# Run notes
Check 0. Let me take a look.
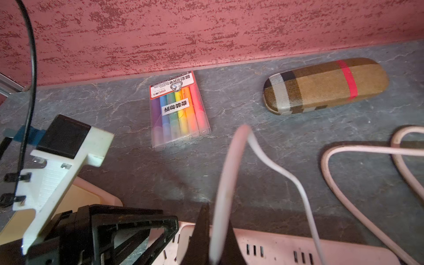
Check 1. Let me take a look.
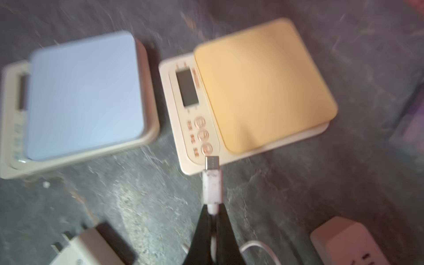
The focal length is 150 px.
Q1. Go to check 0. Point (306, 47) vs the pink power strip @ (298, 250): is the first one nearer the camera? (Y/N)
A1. N

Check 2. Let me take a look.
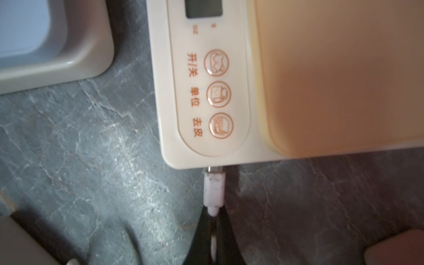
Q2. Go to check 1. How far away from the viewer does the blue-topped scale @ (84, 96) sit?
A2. About 169 mm

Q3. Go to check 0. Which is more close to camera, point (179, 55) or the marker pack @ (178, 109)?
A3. The marker pack @ (178, 109)

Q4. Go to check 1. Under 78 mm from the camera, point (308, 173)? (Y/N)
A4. N

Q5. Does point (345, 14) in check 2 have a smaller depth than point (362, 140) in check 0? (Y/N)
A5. Y

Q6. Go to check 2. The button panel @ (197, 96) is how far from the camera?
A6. About 75 mm

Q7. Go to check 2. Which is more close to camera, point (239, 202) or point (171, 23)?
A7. Point (171, 23)

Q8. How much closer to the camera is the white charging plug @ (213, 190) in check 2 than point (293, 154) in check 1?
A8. 100 mm

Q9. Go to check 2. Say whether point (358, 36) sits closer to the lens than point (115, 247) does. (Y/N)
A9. Y

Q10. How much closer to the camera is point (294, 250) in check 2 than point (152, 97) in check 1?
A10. 84 mm

